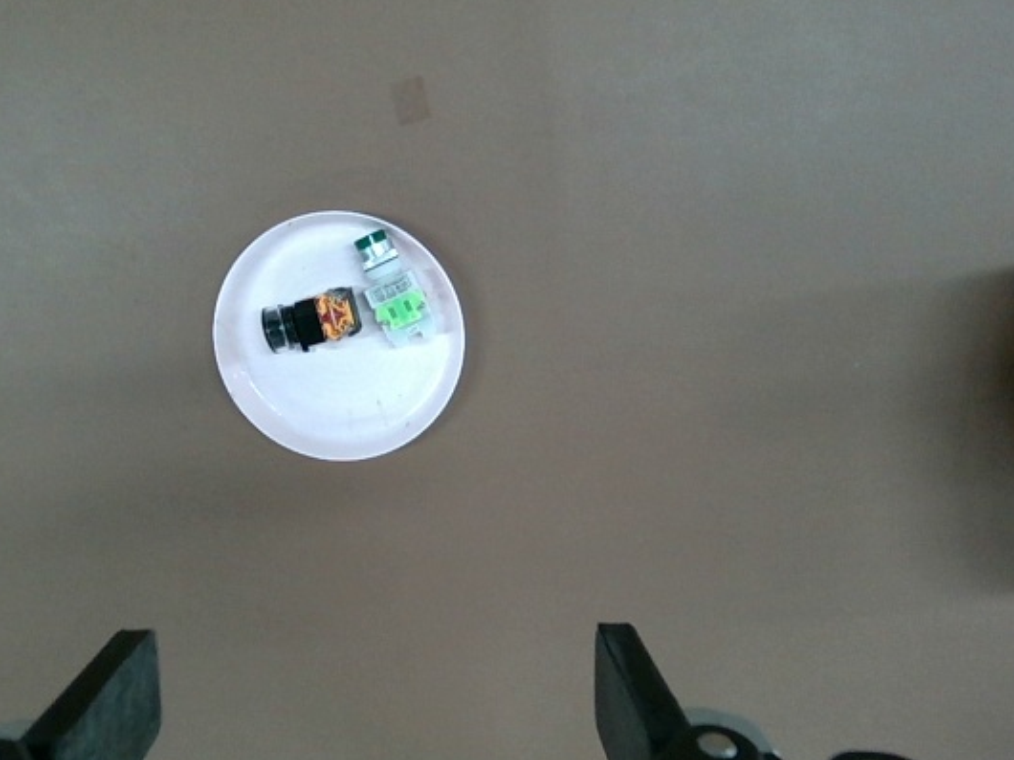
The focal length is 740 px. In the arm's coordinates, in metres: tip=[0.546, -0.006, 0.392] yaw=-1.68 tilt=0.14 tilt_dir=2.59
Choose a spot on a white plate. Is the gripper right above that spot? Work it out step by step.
White plate: at (356, 397)
Going straight down, the gripper lands at: (445, 335)
Error right in the image ≈ -0.068 m
Error up in the image ≈ -0.048 m
Image right, in the arm's axes = (cos(yaw), sin(yaw)) = (cos(-1.68), sin(-1.68)) = (-0.109, -0.994)
Image up, in the arm's axes = (-sin(yaw), cos(yaw)) = (0.994, -0.109)
Move = error right × image right + error up × image up = -0.068 × (-0.109, -0.994) + (-0.048) × (0.994, -0.109) = (-0.040, 0.073) m
New position = tip + move = (0.546, -0.006) + (-0.040, 0.073) = (0.506, 0.067) m
Distance to move = √((-0.040)² + 0.073²) = 0.083 m
Lined up (within 0.02 m)? 0.083 ≥ 0.02, so no
